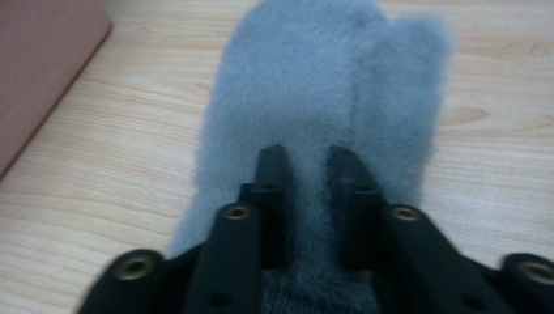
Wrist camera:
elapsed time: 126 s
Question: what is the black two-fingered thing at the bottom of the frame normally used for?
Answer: It's a gripper, used for grasping and holding objects.

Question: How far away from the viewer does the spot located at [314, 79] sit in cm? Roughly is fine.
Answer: about 12 centimeters

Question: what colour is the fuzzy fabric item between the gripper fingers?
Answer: It's a greyish blue.

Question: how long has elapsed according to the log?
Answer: The elapsed time is 126 s.

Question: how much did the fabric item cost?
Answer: Can't tell from a photo.

